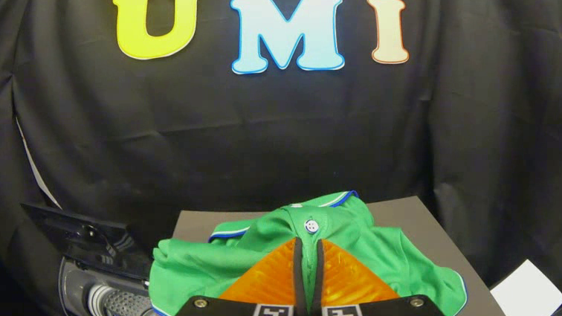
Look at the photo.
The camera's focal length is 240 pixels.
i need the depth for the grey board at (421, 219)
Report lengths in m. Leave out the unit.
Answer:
0.317
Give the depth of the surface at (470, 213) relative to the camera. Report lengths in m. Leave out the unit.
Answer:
0.734
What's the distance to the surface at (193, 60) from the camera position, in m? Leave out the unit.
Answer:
0.690
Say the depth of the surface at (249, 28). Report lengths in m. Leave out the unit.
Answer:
0.668
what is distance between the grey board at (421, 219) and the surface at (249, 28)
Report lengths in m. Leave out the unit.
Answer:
0.750
